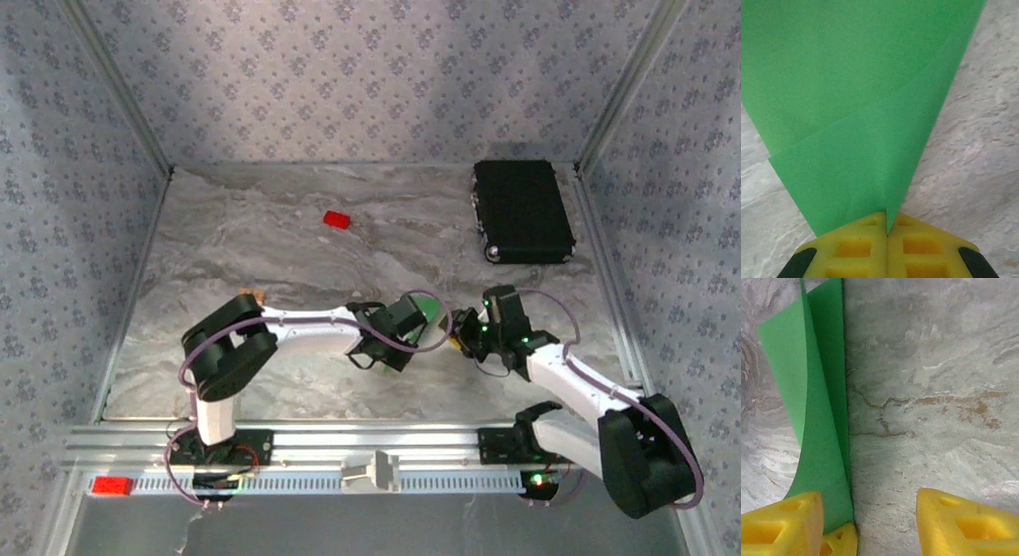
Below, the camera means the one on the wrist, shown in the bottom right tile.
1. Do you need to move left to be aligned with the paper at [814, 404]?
yes
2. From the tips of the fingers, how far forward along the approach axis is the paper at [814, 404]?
roughly 5.4 cm
